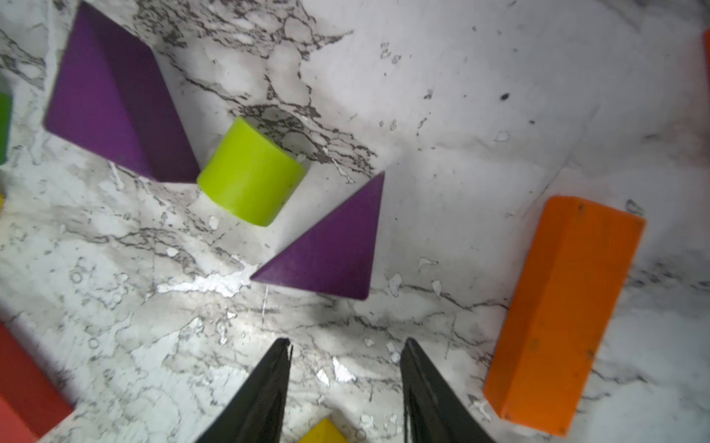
Question for the scene: gripper goes 20 mm ahead in its facing direction — is the orange bar at [556, 314] still beyond it?
Answer: no
Does the orange bar at [556, 314] lie on the left-hand or right-hand side of the gripper?
Answer: For the orange bar at [556, 314], it's right.
State the up/down offset of the orange bar at [556, 314] from the gripper's pointing line in the end effector's frame. Give it in mm. Roughly is fine.
Answer: That's 11 mm up, gripper frame.
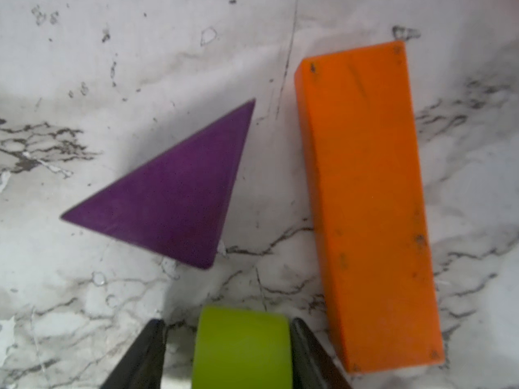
Does the purple triangle at [174, 194] lie on the left-hand or right-hand side of the gripper?
Answer: For the purple triangle at [174, 194], it's left.
State the up/down offset of the orange bar at [370, 207] from the gripper's pointing line in the end effector's frame. Give it in mm. Roughly is fine.
Answer: That's 47 mm up, gripper frame.
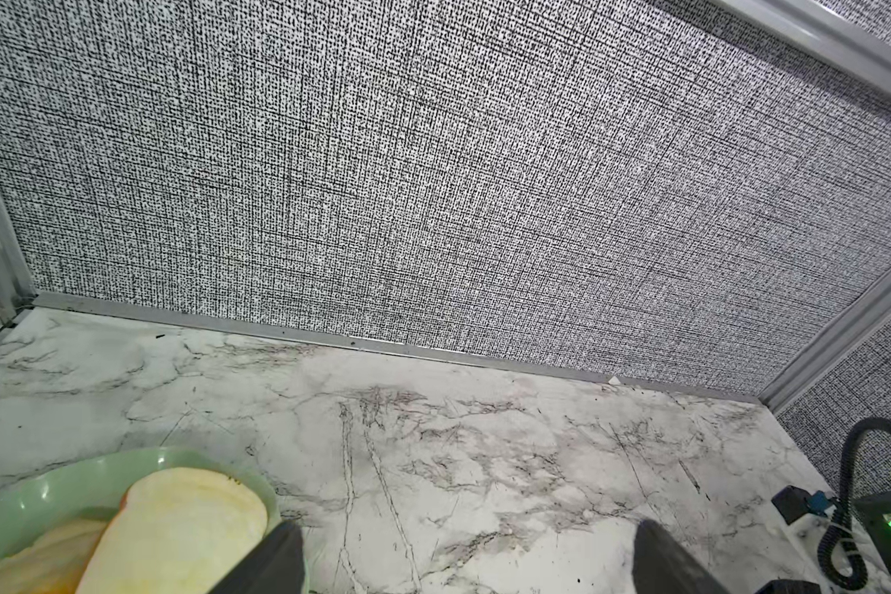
Does the cream bread slice at [173, 555] lie on the left-hand or right-hand side of the gripper?
Answer: For the cream bread slice at [173, 555], it's left.
State the up/down offset of the cream bread slice at [173, 555] from the gripper's pointing line in the end effector's frame. Give it in mm. Roughly is fine.
Answer: That's 144 mm down, gripper frame.
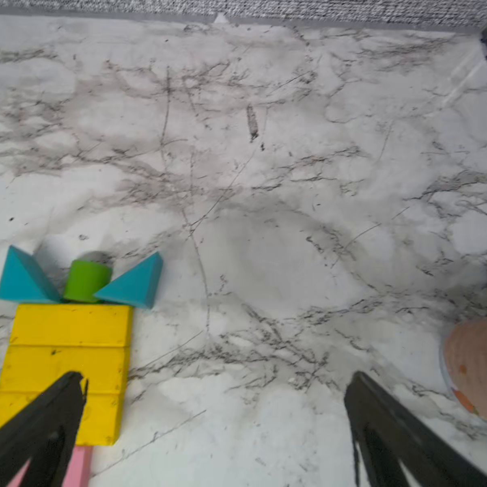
Does the yellow block at [66, 363] lie on the left-hand or right-hand side of the gripper?
Answer: For the yellow block at [66, 363], it's left.
